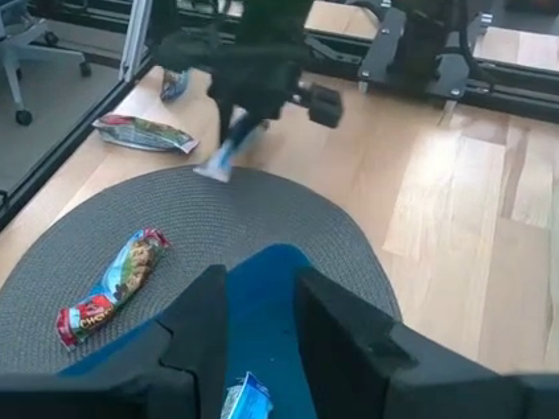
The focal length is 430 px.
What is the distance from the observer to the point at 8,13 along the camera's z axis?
153.6cm

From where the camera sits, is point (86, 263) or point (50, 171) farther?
point (50, 171)

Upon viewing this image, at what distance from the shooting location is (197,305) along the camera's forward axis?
79mm

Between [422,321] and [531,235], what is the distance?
0.150 metres

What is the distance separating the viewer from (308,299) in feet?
0.307

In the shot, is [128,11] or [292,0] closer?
[292,0]

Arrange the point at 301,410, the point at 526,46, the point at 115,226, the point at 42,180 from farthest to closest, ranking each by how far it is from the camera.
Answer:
the point at 526,46, the point at 42,180, the point at 115,226, the point at 301,410

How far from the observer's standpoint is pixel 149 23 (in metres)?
0.593

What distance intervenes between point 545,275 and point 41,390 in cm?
46.1

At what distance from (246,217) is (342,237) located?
9.8cm

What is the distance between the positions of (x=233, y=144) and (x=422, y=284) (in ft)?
0.735

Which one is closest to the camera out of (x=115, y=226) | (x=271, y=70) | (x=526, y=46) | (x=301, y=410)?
(x=301, y=410)

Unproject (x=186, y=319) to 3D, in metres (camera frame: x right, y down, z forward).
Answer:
(-0.016, 0.019, 0.073)

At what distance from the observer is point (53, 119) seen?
5.745 feet

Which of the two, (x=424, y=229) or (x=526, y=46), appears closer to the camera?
(x=424, y=229)

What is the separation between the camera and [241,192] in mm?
459

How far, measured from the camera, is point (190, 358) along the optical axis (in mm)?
60

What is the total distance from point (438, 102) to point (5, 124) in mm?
1844

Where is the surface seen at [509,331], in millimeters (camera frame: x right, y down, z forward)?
(190, 102, 378)

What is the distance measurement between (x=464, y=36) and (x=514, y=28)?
2.091 meters

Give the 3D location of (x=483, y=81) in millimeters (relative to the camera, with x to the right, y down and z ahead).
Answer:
(248, -158, 560)

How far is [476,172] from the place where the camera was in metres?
0.488

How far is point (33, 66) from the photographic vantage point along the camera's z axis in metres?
1.984
